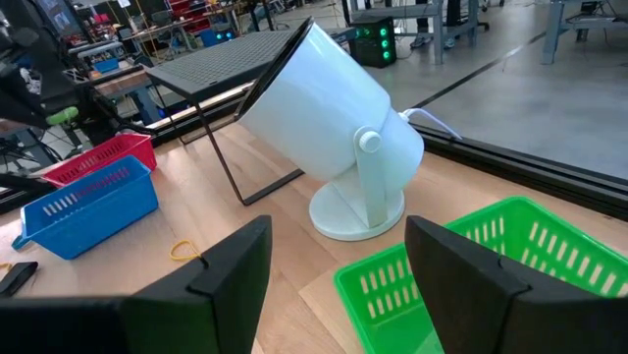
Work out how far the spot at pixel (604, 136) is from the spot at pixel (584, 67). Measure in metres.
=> 0.98 m
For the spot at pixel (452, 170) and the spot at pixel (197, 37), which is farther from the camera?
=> The spot at pixel (197, 37)
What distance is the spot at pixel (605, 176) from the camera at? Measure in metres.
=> 0.29 m
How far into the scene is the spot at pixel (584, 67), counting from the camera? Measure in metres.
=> 2.23 m
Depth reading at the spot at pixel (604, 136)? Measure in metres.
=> 1.57 m
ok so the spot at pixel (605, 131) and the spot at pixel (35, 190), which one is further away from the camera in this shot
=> The spot at pixel (605, 131)
